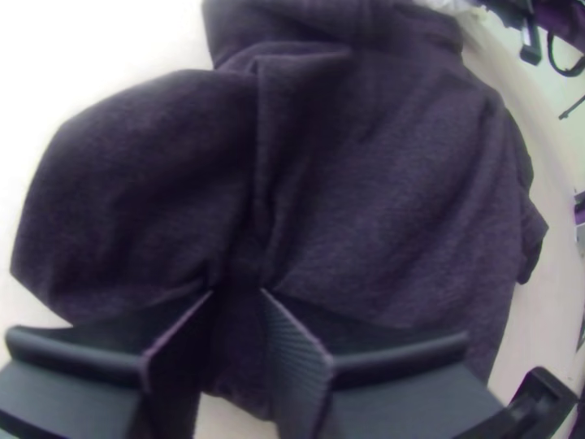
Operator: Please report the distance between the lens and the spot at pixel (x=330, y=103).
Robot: 10.1 centimeters
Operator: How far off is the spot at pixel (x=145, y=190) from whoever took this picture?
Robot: 8.1 centimeters
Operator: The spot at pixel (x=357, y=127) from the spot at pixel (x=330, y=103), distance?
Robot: 1.4 centimeters
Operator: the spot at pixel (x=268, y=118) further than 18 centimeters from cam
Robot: no
